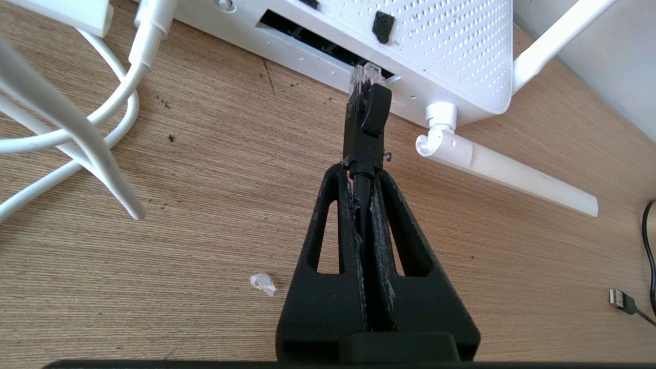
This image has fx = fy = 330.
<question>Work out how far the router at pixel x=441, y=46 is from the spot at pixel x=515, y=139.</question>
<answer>13.6 centimeters</answer>
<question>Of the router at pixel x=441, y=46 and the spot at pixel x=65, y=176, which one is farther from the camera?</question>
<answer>the router at pixel x=441, y=46</answer>
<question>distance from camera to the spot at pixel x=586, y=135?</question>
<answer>30.9 centimeters</answer>
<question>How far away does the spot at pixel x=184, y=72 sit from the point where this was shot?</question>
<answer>11.7 centimeters</answer>
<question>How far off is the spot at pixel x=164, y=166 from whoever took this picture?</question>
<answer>11.0 centimeters</answer>
